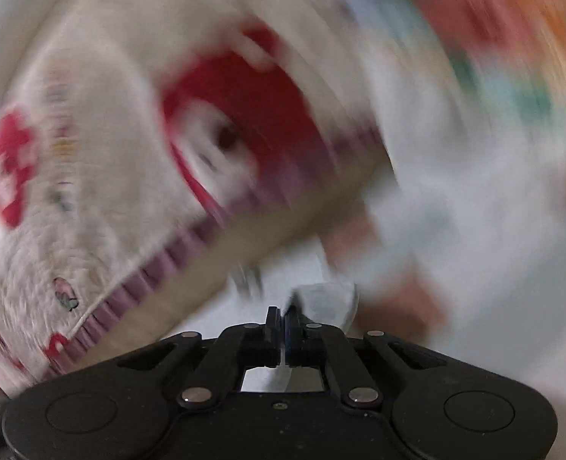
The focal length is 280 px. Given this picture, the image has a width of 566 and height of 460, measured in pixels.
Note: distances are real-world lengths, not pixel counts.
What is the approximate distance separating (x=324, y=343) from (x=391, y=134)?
0.251 m

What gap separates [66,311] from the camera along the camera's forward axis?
426 millimetres

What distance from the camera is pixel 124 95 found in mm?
297

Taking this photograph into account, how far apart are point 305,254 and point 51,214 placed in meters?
0.418

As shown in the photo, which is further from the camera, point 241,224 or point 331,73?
point 241,224

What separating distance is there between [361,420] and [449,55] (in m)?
0.324

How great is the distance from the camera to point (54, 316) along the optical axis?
0.433m

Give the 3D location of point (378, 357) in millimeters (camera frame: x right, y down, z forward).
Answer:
(29, 38, 75)

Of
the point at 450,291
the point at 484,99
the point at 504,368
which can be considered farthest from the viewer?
the point at 484,99

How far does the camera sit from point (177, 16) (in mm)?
262

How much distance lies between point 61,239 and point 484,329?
1.806ft

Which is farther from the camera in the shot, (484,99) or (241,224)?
(241,224)

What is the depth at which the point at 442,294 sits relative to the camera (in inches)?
6.69

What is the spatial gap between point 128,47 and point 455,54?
0.392 m

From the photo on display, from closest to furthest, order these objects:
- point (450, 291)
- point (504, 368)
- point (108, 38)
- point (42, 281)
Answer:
point (504, 368), point (450, 291), point (108, 38), point (42, 281)

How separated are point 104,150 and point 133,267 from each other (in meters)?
0.183

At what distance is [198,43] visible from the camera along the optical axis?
273 mm

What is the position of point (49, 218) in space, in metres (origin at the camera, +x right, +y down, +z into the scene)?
(-0.394, -0.028, 0.355)

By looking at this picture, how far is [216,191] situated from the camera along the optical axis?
0.311m

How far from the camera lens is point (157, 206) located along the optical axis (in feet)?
1.170

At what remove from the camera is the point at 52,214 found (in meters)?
0.353

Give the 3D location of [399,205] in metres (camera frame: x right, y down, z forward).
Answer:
(0.124, -0.027, 0.283)

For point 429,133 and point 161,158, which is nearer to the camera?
point 429,133
